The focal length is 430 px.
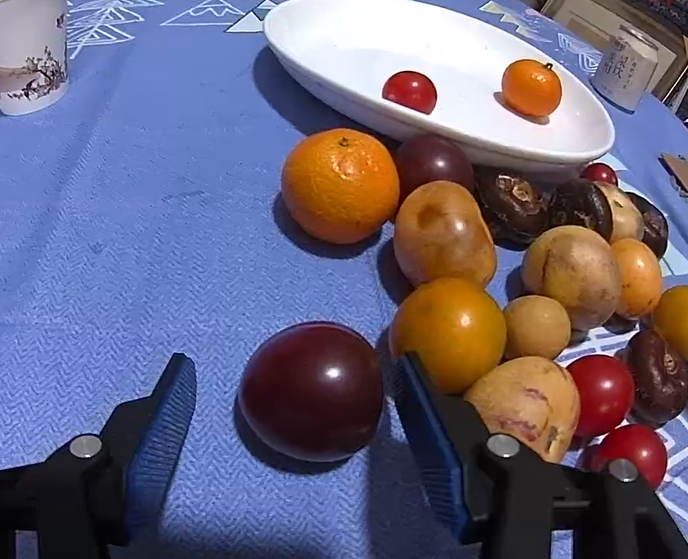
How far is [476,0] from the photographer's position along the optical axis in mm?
544

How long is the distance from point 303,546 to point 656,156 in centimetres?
44.2

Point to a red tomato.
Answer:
[409,90]

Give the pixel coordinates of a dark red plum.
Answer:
(312, 391)

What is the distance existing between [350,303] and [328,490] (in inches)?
2.73

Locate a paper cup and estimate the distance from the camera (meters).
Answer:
[20, 39], 0.163 meters

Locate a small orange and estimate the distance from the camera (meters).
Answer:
[531, 87], 0.260 meters

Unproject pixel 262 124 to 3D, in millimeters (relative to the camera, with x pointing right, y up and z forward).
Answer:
(-44, 85, 223)

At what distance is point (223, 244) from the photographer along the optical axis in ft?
0.540

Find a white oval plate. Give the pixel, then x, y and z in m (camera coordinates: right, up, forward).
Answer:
(350, 39), at (0.010, 0.192, 0.309)

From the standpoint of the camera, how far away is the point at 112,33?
0.289 m

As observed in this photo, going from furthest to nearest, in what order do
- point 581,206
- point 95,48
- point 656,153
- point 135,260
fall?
point 656,153
point 95,48
point 581,206
point 135,260

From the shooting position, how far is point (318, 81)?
0.652ft

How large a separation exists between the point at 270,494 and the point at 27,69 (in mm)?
255

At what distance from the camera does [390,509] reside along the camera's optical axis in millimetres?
115

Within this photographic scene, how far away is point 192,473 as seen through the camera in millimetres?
109

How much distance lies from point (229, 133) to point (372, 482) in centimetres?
18.0

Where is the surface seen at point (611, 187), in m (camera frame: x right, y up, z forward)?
(0.153, 0.048, 0.206)

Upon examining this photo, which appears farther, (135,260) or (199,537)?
(135,260)

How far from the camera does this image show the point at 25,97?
193mm

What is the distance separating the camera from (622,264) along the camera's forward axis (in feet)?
0.545

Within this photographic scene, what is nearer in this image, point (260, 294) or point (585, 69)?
point (260, 294)
